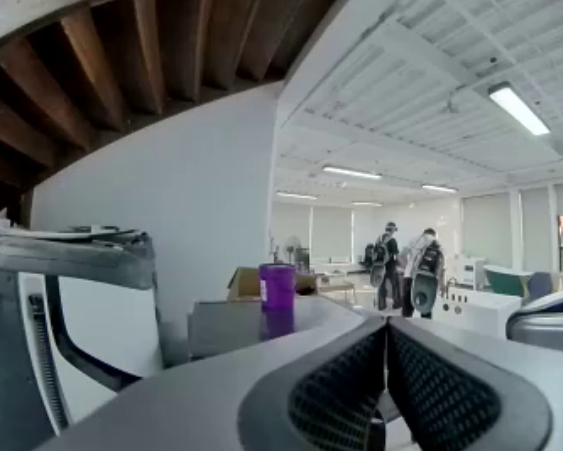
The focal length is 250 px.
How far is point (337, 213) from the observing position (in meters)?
6.258

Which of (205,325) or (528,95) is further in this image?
(528,95)

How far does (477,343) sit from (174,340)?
93.16 inches

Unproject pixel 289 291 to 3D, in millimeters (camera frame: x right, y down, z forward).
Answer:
(29, 280, 1115)

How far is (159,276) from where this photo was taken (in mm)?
2006

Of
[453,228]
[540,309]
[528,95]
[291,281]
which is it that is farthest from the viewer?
[453,228]

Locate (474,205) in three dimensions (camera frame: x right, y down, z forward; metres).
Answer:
(4.417, -0.367, 4.764)

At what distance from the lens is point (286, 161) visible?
5.018 metres

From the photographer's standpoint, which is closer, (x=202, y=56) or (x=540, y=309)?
(x=540, y=309)

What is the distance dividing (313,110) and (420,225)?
4.008m

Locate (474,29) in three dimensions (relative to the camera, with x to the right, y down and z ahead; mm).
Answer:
(1262, -1423, 1119)

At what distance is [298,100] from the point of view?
2299mm

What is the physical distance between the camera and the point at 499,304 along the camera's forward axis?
2.281 metres

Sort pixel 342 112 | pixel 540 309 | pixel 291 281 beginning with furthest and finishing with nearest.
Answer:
pixel 342 112 > pixel 291 281 > pixel 540 309

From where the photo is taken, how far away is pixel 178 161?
1.999m

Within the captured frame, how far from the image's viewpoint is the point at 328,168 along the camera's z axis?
442.9cm

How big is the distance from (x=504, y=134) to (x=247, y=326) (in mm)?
3697

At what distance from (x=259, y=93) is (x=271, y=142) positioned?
45.9 centimetres

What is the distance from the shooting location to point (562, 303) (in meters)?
0.111

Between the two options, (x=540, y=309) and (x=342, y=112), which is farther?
(x=342, y=112)

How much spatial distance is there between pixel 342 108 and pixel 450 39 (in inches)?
61.15

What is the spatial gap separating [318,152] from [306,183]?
63.89 inches

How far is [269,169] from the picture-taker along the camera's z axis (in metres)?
2.285
